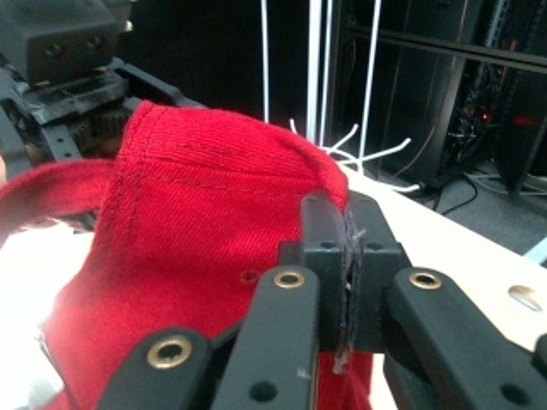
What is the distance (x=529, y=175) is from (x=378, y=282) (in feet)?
7.933

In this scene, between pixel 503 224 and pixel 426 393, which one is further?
pixel 503 224

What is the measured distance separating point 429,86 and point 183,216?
1768 millimetres

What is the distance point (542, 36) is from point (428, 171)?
2.539 ft

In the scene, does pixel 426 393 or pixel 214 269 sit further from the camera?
pixel 214 269

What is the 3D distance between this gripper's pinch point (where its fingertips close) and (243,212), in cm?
2.7

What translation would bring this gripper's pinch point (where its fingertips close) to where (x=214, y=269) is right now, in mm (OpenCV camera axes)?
(-35, 14, 9)

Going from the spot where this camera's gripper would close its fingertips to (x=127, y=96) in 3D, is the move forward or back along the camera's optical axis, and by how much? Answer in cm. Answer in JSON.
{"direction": "forward", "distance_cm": 9.9}

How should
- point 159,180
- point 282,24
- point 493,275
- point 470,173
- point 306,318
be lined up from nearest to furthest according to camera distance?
1. point 306,318
2. point 159,180
3. point 493,275
4. point 282,24
5. point 470,173

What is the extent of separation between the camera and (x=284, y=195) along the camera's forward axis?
12.2 centimetres

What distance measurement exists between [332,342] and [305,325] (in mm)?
27

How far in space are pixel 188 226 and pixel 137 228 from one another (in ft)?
0.047

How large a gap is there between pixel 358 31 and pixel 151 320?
5.116 feet

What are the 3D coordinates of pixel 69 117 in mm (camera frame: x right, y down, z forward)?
(-99, -43, 186)

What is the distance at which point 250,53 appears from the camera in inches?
59.73

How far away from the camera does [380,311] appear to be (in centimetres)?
8.2

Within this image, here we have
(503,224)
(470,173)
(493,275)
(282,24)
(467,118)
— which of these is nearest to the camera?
(493,275)

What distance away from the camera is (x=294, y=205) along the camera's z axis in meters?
0.123

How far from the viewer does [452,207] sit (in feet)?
5.867

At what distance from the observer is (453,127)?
1.762 metres

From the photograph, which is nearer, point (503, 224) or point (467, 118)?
point (503, 224)

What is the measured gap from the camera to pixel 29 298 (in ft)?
1.632

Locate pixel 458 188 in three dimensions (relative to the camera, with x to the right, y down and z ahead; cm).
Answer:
(100.6, -8.8, 194.6)

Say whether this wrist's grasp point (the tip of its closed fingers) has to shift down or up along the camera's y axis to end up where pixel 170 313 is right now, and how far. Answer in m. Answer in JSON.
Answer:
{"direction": "down", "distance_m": 0.028}

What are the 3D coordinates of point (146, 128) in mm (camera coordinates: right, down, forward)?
(-37, -22, 111)

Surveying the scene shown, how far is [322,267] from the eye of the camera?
8.0 cm

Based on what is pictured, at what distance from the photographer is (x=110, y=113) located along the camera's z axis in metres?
0.200
